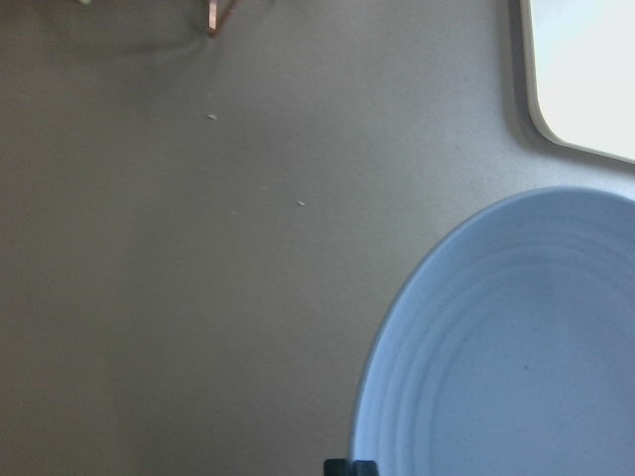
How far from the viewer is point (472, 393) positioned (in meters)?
0.19

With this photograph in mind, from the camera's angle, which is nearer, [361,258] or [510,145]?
[361,258]

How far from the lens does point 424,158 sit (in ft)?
1.06

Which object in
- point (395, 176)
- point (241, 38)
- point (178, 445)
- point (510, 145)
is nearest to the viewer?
point (178, 445)

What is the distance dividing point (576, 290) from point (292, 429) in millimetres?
159

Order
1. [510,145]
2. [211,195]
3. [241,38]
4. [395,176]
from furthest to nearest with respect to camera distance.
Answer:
[510,145] → [395,176] → [241,38] → [211,195]

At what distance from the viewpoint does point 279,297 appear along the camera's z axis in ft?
0.85

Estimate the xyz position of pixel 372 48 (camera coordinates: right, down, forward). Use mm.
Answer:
(37, -131, 313)

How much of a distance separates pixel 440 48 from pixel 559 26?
145 millimetres

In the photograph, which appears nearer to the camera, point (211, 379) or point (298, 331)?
point (211, 379)

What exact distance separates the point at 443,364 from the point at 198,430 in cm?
12.6

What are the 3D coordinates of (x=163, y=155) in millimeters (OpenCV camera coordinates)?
(-80, -45, 240)

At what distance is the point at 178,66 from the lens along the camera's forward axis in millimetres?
251

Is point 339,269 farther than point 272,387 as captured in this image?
Yes

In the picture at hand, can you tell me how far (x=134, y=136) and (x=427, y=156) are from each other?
191mm

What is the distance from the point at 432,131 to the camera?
329mm

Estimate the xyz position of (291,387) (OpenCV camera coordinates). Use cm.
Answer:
(-1.5, 8.1, 25.4)

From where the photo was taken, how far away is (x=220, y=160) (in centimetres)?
25.3

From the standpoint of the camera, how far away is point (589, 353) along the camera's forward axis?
0.666 feet

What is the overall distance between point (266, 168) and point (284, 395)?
0.13m

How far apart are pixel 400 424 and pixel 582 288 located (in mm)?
103

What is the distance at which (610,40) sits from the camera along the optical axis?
0.45m

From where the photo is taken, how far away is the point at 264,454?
0.792ft
